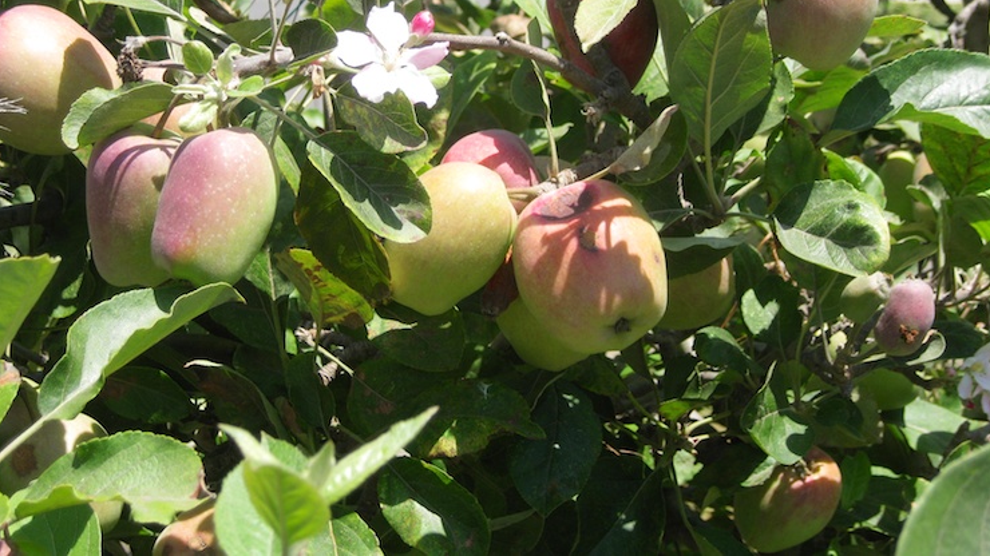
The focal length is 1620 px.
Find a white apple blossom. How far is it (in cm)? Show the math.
Location: (391, 56)
Endpoints: (336, 42), (438, 63)
Size in pixels = sqrt((438 - 336)^2 + (63 - 42)^2) = 104 px
Actual size: about 3.8 cm
Depth = focal length * actual size / size in pixels = 1620 * 3.8 / 104 = 59.2 cm
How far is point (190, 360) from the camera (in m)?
0.710
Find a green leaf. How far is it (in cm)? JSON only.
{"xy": [947, 98], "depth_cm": 68.8}
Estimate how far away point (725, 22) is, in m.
0.629
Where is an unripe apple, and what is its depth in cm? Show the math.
Location: (590, 266)
Endpoints: (558, 189), (622, 348)
Size in pixels = sqrt((622 - 558)^2 + (348 - 189)^2) = 171 px
Actual size: about 6.4 cm
Depth = focal length * actual size / size in pixels = 1620 * 6.4 / 171 = 60.6 cm
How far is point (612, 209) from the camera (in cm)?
61.6
